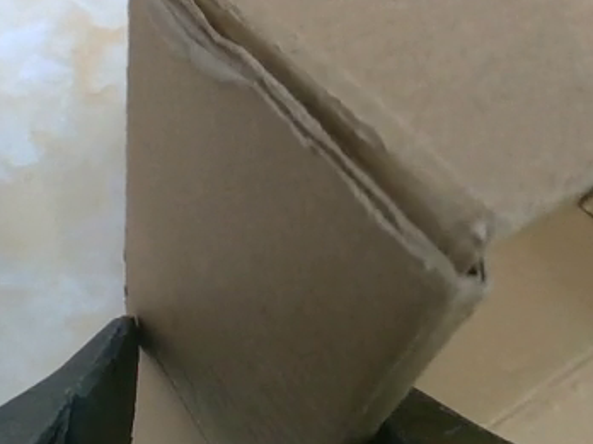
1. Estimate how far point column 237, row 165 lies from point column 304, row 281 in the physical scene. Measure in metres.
The vector from point column 304, row 281 to point column 237, row 165 has a length of 0.018 m.
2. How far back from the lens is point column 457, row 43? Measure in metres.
Point column 457, row 43 lies at roughly 0.088 m from the camera.
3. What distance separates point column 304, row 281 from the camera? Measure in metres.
Point column 304, row 281 appears at a camera distance of 0.086 m.
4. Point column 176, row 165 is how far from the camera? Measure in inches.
The z-distance from the camera to point column 176, row 165 is 4.1 in.
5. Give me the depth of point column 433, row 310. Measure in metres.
In camera coordinates, point column 433, row 310 has a depth of 0.069 m.
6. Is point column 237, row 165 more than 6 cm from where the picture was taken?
Yes.
